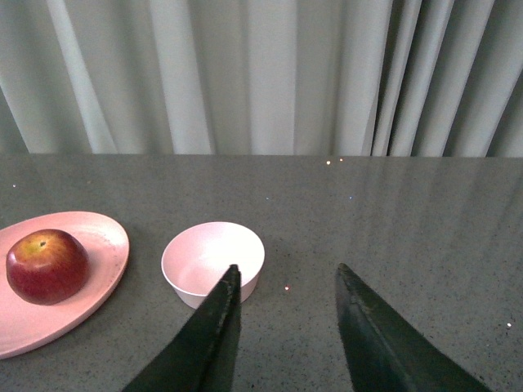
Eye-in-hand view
From the end effector fingertips to the bowl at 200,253 it is 35 cm.
The gap from the gripper tips to the apple is around 36 cm.
From the end effector fingertips to the plate at 29,326 it is 38 cm.
